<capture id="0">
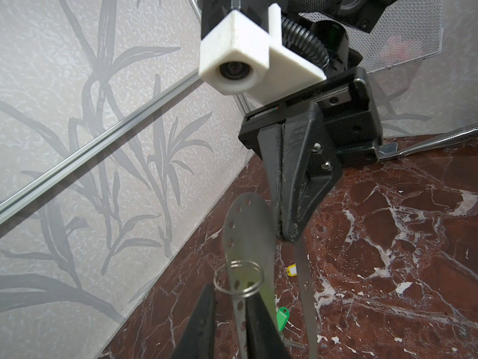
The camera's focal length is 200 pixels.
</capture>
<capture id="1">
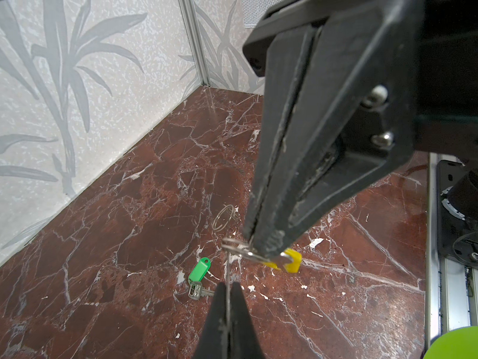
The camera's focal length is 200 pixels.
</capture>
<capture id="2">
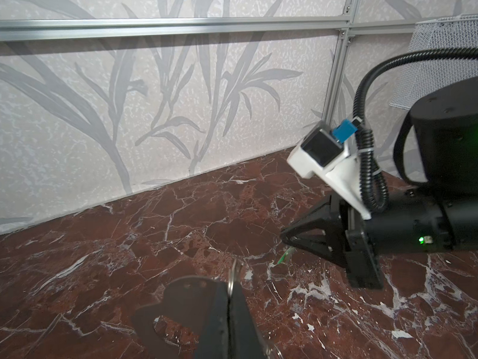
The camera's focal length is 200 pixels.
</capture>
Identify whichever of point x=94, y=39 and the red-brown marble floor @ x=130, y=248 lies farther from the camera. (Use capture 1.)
Point x=94, y=39 is further away.
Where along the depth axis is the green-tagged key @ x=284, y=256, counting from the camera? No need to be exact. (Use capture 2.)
0.42 m or so.
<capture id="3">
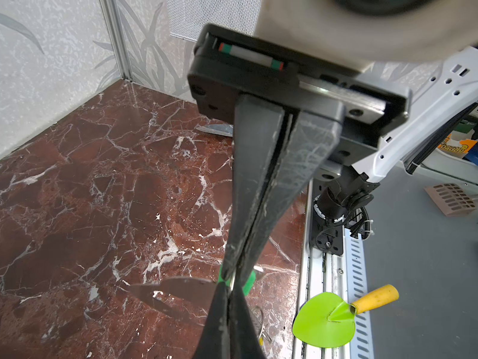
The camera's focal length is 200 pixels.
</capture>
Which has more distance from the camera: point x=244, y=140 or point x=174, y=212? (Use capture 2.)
Point x=244, y=140 is further away.
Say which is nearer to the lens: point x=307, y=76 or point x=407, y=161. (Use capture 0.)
Point x=307, y=76, it seems.
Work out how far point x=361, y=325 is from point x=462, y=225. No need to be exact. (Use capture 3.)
0.42 m or so.
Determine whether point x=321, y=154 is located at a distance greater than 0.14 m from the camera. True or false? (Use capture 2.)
true
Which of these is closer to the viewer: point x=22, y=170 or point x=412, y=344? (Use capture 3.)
Point x=412, y=344, by the look of it.
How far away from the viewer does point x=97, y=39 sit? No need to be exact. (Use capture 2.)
Point x=97, y=39 sits about 0.43 m away.
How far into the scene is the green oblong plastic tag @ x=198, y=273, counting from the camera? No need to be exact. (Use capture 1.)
It's about 0.35 m away.
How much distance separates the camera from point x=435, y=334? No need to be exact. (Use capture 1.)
Roughly 0.27 m.
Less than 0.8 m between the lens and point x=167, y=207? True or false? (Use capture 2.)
true
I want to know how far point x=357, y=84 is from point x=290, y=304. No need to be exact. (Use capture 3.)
I'd say 0.37 m.
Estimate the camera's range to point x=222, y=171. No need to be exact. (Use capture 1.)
It's roughly 0.49 m from the lens.
